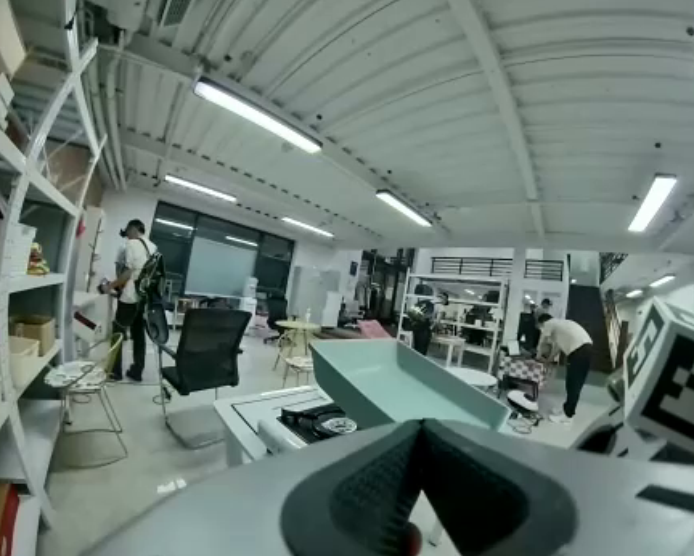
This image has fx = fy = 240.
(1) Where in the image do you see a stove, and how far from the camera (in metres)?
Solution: x=306, y=421, 0.50 m
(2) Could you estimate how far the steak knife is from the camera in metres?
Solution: I can't spot any steak knife.
